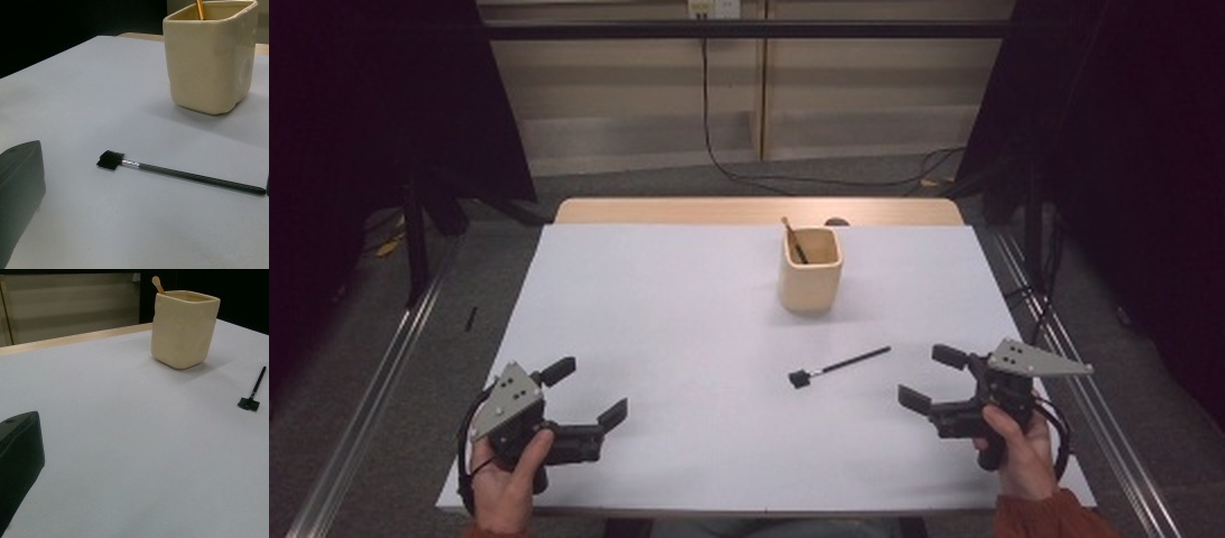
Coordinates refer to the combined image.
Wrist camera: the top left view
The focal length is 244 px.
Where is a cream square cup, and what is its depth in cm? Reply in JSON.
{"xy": [211, 54], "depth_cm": 24.1}
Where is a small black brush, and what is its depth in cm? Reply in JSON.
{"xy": [176, 172], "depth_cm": 22.9}
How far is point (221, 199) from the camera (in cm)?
20.0
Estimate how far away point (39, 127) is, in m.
0.353
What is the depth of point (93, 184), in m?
0.243
